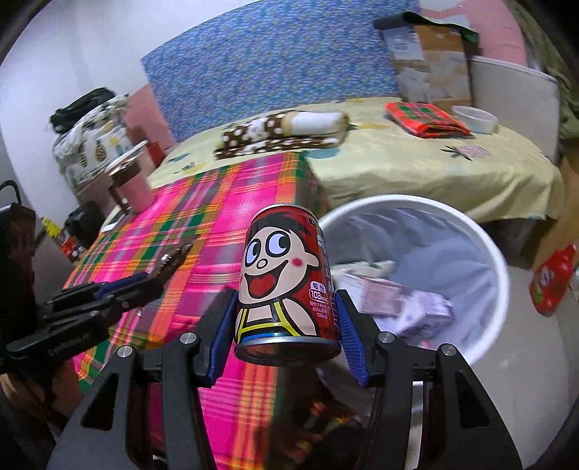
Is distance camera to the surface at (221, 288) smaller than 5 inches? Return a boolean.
false
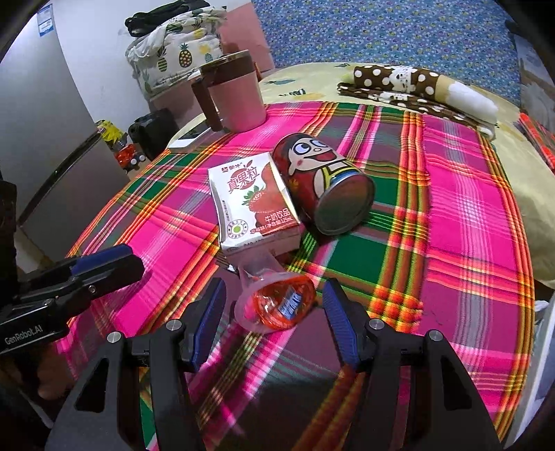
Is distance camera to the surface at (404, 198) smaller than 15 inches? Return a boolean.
true
